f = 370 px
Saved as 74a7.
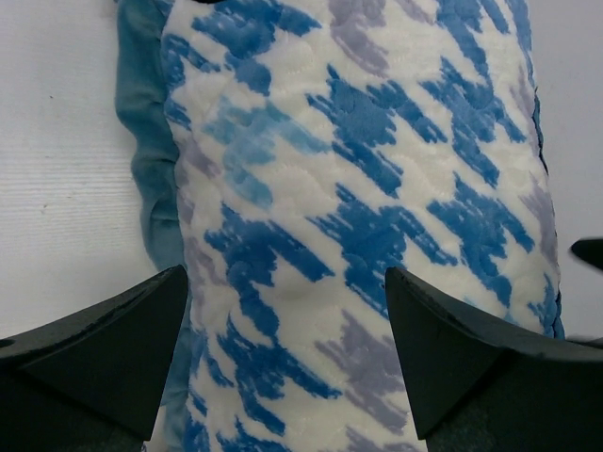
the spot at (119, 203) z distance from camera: 12.8 inches
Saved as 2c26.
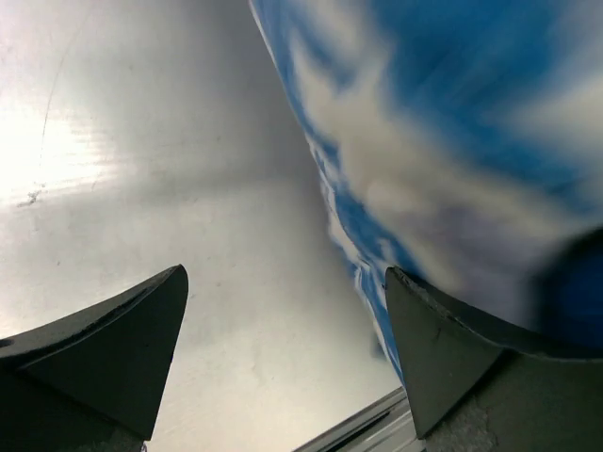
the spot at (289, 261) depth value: 13.9 inches
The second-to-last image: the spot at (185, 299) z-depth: 5.9 inches
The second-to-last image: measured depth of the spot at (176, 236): 12.9 inches
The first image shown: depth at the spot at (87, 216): 12.4 inches
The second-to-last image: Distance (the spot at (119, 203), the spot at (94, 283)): 2.8 inches
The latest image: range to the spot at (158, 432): 11.9 inches
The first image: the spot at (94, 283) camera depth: 12.5 inches
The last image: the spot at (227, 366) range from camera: 13.0 inches
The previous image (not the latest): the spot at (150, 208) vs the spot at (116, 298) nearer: The spot at (116, 298)
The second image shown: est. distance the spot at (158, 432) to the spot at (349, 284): 8.7 inches
